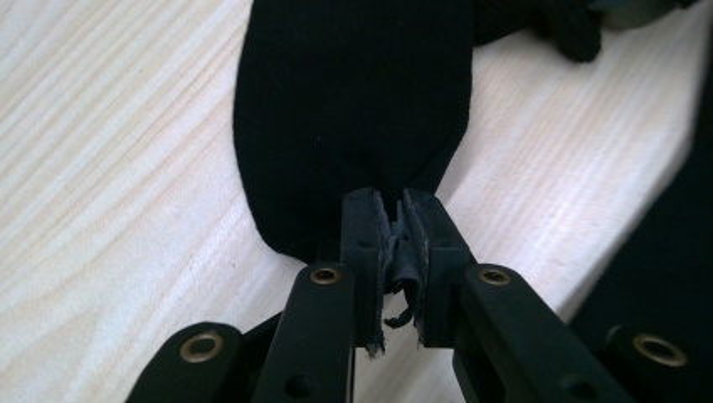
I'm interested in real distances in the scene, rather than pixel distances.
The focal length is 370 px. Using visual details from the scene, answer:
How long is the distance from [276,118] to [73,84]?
0.299 feet

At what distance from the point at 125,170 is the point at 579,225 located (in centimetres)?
15.9

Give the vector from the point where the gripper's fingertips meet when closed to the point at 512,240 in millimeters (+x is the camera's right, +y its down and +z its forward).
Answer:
(41, 5, 5)

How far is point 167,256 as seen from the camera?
0.12m

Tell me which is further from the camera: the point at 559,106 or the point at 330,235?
the point at 559,106

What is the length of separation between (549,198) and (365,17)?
0.09 metres

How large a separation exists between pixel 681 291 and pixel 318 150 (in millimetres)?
119

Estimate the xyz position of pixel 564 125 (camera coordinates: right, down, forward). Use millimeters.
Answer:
(73, -27, 128)

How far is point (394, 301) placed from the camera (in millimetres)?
96

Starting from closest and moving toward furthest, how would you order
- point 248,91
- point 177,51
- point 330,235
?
1. point 330,235
2. point 248,91
3. point 177,51

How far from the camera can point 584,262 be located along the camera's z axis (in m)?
0.12

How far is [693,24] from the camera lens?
135mm

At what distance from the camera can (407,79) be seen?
11.6 cm

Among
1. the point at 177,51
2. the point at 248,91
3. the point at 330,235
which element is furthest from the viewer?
the point at 177,51

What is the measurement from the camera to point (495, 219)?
121mm

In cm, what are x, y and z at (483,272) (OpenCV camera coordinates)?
(2.4, 1.4, 7.0)

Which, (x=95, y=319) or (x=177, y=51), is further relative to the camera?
(x=177, y=51)

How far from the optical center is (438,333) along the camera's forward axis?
0.249ft

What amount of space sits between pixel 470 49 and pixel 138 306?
5.43 inches

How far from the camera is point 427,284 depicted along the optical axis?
7.6 centimetres

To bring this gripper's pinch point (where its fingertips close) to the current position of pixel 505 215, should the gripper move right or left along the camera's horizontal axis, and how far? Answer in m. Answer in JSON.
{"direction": "right", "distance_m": 0.040}

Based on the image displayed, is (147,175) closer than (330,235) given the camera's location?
No

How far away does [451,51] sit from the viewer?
11.9 centimetres

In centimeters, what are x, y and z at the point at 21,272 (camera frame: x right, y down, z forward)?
(-11.5, 2.4, 12.4)

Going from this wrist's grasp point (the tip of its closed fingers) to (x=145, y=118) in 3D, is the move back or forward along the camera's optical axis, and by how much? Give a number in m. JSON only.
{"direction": "forward", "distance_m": 0.023}

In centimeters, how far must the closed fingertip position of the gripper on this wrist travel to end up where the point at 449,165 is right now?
2.8

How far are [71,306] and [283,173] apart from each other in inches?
3.38
